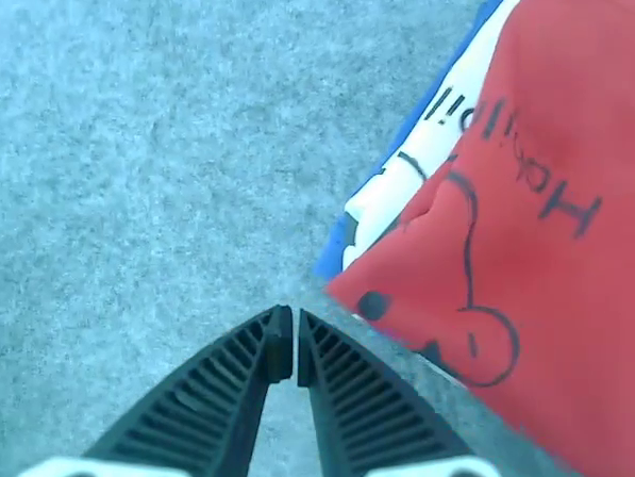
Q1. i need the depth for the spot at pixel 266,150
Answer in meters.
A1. Roughly 0.258 m.

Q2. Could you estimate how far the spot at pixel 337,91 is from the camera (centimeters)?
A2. It's about 26.1 cm away.

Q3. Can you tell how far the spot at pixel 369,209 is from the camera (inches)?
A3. The camera is 7.1 in from the spot at pixel 369,209.

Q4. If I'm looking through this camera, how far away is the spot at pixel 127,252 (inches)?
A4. Close to 10.1 in.

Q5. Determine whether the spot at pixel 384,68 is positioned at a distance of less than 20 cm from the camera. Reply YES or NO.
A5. NO

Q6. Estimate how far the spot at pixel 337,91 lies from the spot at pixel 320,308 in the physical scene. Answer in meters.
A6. Roughly 0.117 m.

